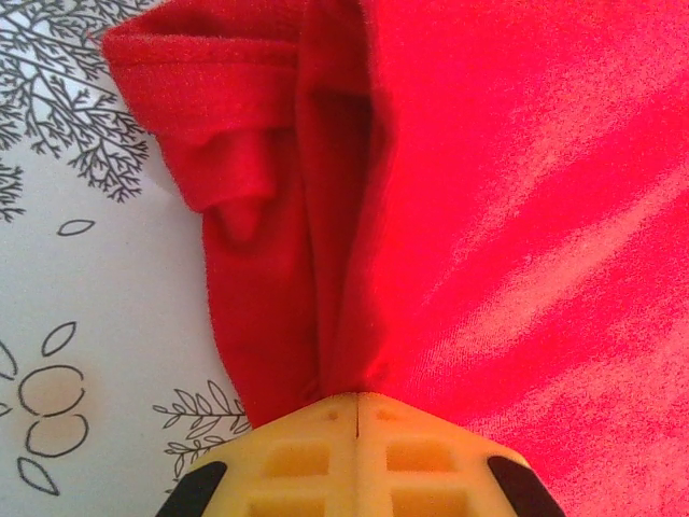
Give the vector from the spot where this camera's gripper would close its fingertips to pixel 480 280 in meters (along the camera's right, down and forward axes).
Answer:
(0.029, -0.029, 0.004)

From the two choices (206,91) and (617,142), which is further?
(617,142)

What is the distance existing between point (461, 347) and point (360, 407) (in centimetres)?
2.9

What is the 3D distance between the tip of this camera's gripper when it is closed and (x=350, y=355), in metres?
0.017

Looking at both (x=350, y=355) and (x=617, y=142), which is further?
(x=617, y=142)

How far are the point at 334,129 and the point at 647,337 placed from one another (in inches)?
4.20

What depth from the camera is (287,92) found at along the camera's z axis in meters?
0.082

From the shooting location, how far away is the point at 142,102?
0.073 meters

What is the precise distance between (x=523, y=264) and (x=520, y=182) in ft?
0.065

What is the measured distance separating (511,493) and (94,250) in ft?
0.253

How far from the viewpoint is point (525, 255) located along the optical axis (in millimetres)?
102

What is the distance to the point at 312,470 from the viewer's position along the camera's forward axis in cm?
6.9

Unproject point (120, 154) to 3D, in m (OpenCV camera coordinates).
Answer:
(-0.041, -0.019, 0.075)

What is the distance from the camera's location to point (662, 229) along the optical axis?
12.1cm

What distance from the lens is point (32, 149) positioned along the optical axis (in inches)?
2.71

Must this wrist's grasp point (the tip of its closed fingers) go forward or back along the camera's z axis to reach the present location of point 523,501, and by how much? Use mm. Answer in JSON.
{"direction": "back", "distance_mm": 40}

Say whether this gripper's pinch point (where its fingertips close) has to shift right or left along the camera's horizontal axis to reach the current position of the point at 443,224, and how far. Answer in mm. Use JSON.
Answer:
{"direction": "right", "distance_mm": 19}

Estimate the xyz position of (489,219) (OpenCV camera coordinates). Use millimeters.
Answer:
(32, -9, 96)

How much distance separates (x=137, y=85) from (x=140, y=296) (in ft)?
0.124

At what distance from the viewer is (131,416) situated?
0.258 feet

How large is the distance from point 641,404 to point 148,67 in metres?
0.148

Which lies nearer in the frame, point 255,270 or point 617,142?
point 255,270

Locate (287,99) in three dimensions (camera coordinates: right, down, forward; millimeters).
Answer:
(-12, -31, 82)

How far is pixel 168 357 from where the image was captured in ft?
0.267

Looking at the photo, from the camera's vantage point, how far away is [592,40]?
101mm
